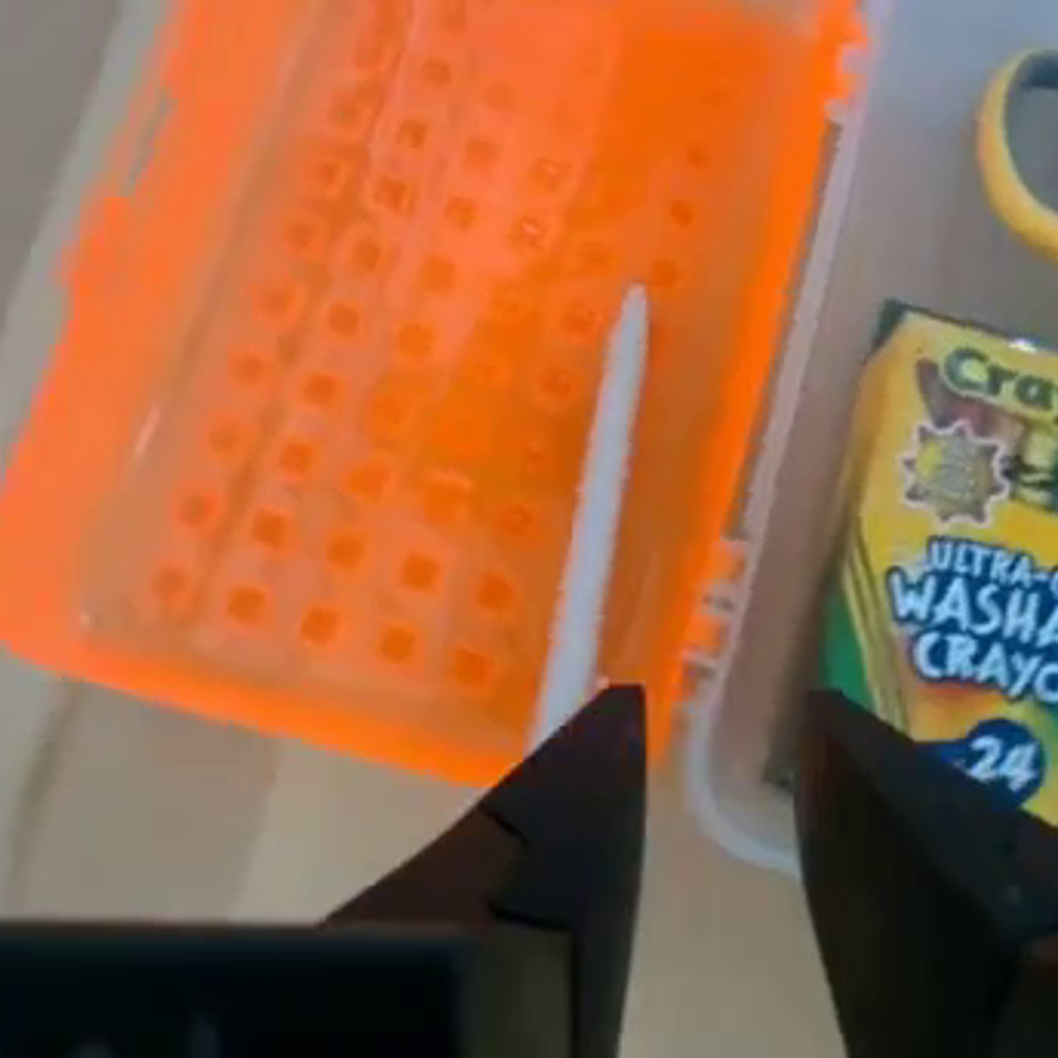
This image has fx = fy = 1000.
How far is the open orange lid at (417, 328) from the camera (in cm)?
20.8
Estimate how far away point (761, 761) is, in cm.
18.8
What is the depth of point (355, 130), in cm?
24.4
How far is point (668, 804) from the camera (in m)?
0.217
